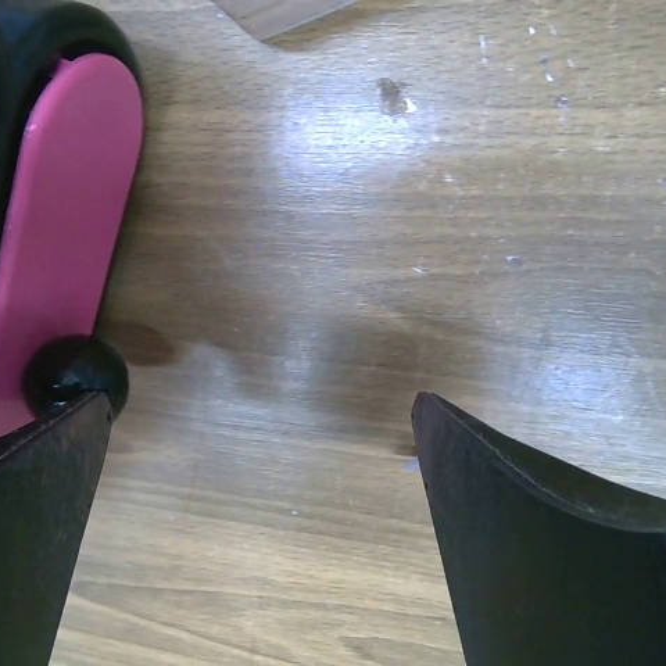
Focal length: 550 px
The side-to-side move that centers the gripper on the long brown palette at (265, 27) is 0.2 cm right.
Along the gripper's pointing direction, the long brown palette at (265, 27) lies ahead of the fingertips by 7.7 cm.
